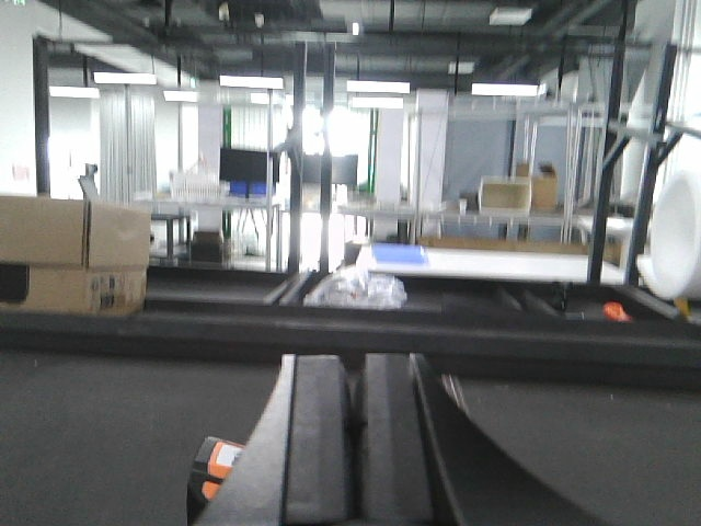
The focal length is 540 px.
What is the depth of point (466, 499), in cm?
7.0
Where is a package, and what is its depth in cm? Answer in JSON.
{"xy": [73, 256], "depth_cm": 102.9}
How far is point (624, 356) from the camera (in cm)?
93.7
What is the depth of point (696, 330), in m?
1.186
